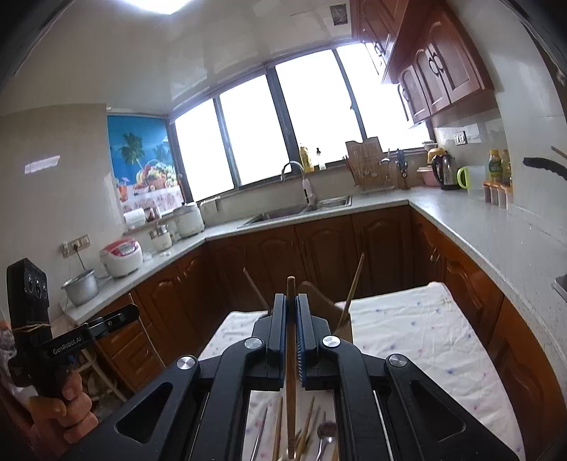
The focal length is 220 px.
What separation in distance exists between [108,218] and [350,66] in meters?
2.47

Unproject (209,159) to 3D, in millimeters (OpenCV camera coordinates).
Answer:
(-864, -918, 2180)

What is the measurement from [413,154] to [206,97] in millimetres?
2163

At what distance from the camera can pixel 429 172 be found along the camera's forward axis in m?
1.25

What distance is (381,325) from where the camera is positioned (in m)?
0.43

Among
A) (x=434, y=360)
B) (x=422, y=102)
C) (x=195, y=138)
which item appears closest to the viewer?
(x=434, y=360)

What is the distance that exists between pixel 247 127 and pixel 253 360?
89.76 inches

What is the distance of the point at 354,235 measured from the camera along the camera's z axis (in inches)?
50.05

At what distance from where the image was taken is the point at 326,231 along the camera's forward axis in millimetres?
1315

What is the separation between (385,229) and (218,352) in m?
1.10

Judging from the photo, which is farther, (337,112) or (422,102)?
(337,112)

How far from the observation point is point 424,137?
1.50 metres

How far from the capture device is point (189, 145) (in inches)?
85.88

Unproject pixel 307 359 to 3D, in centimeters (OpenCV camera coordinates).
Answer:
(0.7, 4.2, 7.0)

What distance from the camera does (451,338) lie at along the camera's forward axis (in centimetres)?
31.2

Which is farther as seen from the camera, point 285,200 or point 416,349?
point 285,200

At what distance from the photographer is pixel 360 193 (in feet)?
5.41
